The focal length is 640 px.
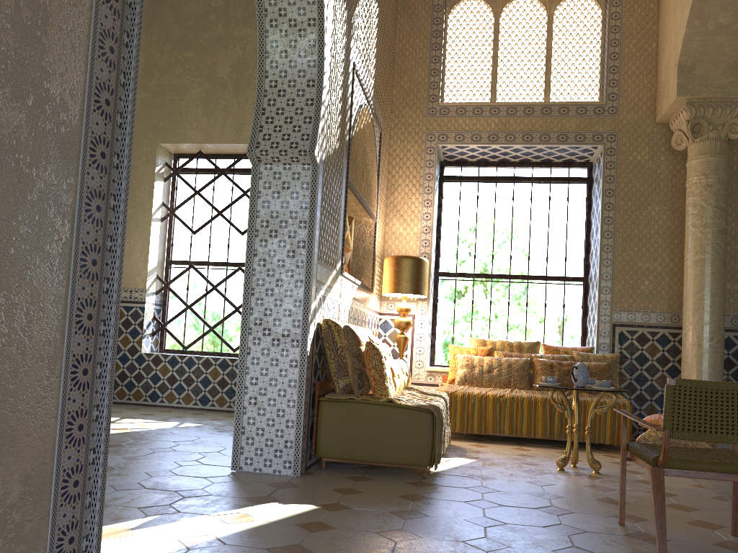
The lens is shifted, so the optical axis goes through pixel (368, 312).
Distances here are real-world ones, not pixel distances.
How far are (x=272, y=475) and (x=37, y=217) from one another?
14.1 ft

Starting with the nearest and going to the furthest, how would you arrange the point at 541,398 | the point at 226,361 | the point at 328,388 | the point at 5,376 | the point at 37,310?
the point at 5,376 → the point at 37,310 → the point at 328,388 → the point at 541,398 → the point at 226,361

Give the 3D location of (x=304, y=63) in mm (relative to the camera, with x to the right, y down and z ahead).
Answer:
(-653, -2516, 6458)

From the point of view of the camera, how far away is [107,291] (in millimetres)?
2883

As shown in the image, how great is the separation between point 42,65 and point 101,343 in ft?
3.81

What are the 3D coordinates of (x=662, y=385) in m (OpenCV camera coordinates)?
(4.80, 1.20, 10.44)

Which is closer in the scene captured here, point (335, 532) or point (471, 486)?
point (335, 532)

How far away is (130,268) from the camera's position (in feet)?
39.6

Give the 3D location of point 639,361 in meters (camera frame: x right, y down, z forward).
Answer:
(4.46, 0.81, 10.52)

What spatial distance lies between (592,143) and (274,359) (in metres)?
7.37

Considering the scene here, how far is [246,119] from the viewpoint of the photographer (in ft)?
39.1

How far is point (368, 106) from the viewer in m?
9.08

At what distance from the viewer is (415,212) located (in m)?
11.3

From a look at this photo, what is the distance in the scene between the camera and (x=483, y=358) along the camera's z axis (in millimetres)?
10279

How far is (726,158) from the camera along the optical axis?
31.8 feet

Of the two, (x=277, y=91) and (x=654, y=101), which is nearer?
(x=277, y=91)

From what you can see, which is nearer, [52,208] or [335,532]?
[52,208]

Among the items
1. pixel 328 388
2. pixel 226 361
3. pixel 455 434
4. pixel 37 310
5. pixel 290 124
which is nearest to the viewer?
pixel 37 310

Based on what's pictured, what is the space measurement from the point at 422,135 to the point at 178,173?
4991 millimetres

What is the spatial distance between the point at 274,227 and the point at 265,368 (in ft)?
4.66

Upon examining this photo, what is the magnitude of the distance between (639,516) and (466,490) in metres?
1.51

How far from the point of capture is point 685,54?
957 cm

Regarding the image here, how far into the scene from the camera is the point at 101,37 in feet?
8.97
